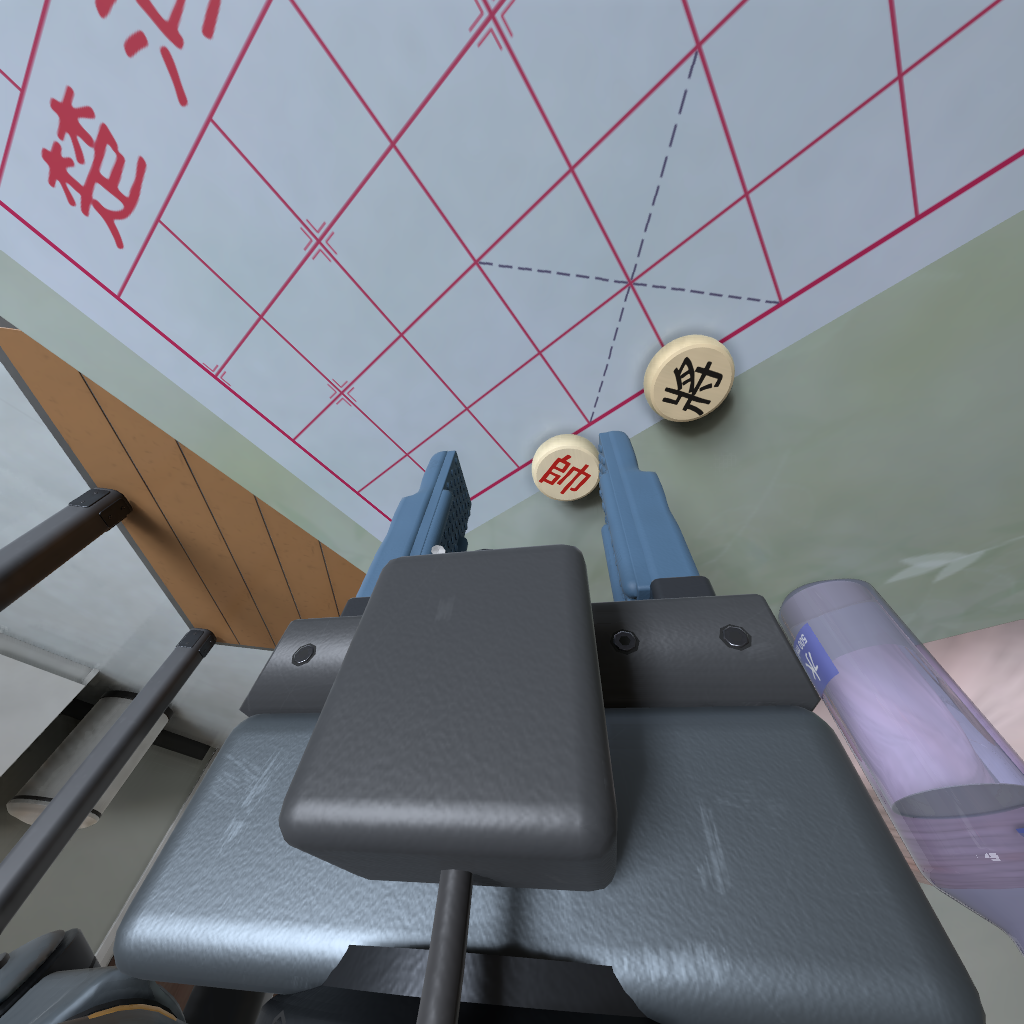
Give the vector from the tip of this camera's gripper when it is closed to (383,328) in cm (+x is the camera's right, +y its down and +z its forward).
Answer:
(-7.0, -7.3, 3.1)

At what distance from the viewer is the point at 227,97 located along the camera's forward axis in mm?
141

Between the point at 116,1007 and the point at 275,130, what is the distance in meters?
0.344

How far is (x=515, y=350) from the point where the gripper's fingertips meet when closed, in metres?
0.072

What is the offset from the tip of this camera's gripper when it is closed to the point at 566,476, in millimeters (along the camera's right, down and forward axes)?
(24, -3, 62)

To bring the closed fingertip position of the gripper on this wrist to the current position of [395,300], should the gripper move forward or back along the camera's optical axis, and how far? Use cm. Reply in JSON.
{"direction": "forward", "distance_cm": 2.3}

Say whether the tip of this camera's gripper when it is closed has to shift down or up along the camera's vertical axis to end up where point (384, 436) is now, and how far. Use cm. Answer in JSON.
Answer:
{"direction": "up", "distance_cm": 2.8}

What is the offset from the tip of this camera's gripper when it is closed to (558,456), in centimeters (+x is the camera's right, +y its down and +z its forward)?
(1.8, -1.4, 5.4)

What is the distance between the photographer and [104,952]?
134.0 centimetres

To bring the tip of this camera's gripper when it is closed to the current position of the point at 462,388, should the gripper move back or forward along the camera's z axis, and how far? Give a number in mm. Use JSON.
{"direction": "forward", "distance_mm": 48}

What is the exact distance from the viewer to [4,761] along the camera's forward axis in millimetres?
1131

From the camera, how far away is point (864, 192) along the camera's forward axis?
147 millimetres

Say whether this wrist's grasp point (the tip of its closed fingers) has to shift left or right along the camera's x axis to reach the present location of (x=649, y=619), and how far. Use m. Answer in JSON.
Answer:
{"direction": "right", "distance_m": 0.017}

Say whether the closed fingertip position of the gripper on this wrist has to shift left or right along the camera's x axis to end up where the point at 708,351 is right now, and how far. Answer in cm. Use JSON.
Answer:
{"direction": "right", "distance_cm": 8.1}

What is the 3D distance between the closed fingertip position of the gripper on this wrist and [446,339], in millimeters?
86

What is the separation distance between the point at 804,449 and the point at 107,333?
0.377 metres

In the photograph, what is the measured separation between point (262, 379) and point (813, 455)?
0.309 meters

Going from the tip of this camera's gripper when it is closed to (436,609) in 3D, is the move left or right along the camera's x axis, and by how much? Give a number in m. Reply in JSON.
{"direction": "left", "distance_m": 0.017}

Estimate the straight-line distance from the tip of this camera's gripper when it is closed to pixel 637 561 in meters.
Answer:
0.074

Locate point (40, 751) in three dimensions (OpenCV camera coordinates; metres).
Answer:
(-1.758, 0.893, 1.431)
